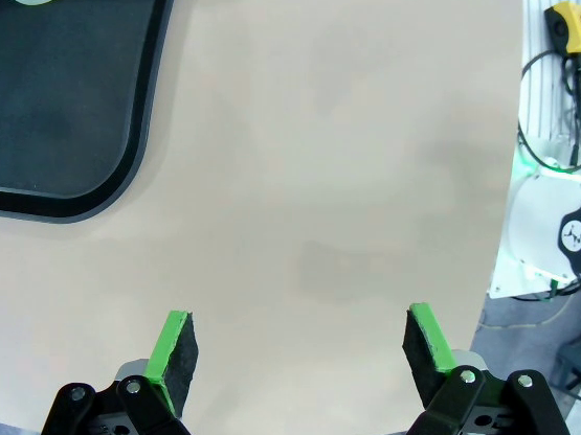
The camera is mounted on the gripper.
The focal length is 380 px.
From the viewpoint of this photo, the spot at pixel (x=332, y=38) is 24.2 cm away.
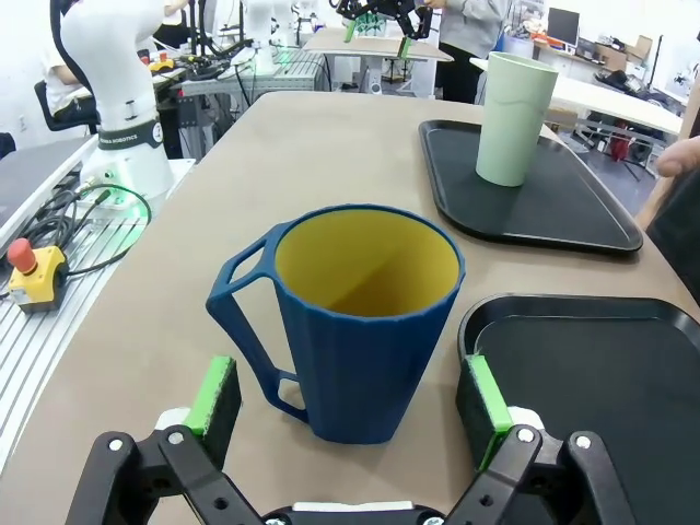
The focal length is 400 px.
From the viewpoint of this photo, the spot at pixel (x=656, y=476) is 17.7 cm away.
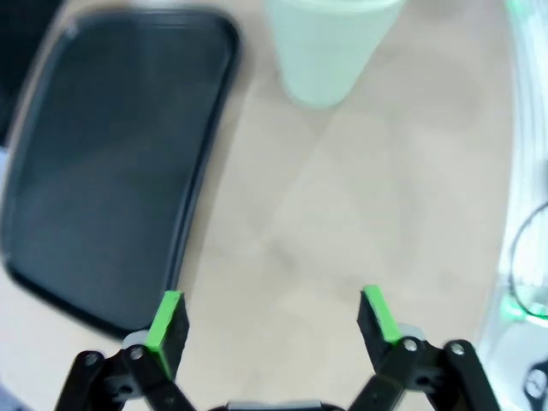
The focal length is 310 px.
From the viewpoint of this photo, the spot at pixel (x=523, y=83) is 38.7 cm away.
